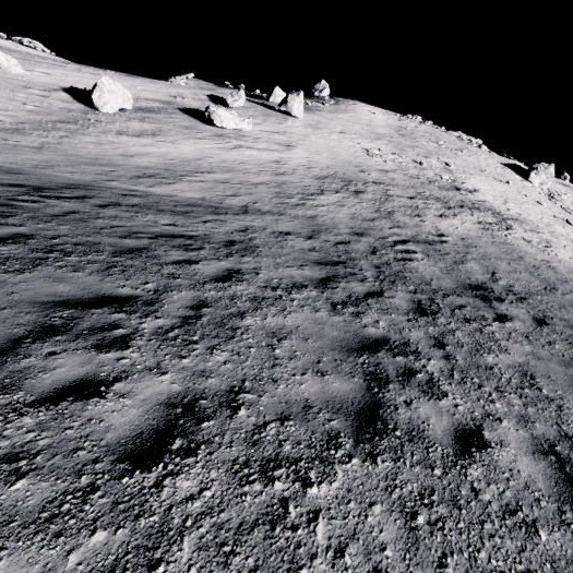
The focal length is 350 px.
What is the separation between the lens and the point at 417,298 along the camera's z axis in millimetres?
7965

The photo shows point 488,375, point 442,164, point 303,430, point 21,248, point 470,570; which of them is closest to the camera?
point 470,570

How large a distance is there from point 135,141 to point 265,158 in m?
7.60

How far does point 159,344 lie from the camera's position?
4.50 m

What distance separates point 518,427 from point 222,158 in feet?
64.5

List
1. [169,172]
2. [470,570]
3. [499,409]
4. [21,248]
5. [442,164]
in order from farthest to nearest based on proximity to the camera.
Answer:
[442,164] > [169,172] > [21,248] > [499,409] > [470,570]

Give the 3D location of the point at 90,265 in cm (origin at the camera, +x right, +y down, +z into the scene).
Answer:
(-344, -38, 628)

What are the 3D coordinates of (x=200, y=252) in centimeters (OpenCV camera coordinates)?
(-196, -80, 809)

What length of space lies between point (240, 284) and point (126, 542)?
474 centimetres

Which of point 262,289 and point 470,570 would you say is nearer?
point 470,570

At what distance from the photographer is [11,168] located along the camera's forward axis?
12877 mm

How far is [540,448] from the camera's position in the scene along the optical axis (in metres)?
4.01

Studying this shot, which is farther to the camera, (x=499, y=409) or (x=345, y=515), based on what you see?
(x=499, y=409)

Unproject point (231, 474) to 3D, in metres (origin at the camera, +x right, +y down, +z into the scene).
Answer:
(-0.44, 1.54, 2.98)

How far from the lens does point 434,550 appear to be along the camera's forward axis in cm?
269

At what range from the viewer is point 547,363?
611cm

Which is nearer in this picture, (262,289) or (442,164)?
(262,289)

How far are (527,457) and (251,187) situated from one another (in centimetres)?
1482

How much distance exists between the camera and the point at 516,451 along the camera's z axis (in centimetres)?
388

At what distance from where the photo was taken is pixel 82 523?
96.0 inches

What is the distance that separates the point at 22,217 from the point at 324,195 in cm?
1251

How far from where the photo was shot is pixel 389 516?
288 centimetres

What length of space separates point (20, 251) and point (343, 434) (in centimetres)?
626
